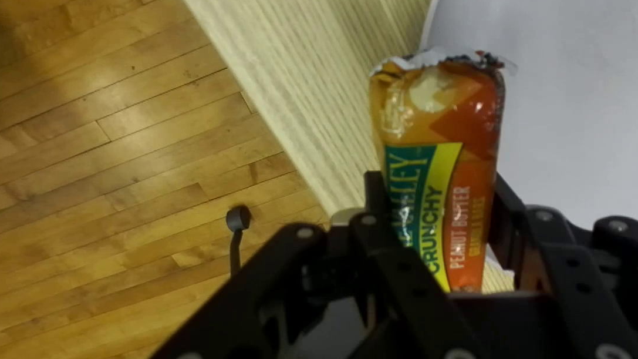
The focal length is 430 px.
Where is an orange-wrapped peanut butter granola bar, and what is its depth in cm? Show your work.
Location: (438, 116)
Edges: (384, 174), (494, 174)
Apparent size = 494 - 384 = 110 px
True size ~ 3.4 cm
Distance = focal length * true size / apparent size = 430 * 3.4 / 110 = 13.3 cm
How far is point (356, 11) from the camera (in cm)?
18.3
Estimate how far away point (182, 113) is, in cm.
101.8
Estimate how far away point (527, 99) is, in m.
0.200
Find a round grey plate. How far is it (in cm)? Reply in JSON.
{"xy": [608, 92], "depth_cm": 19.9}
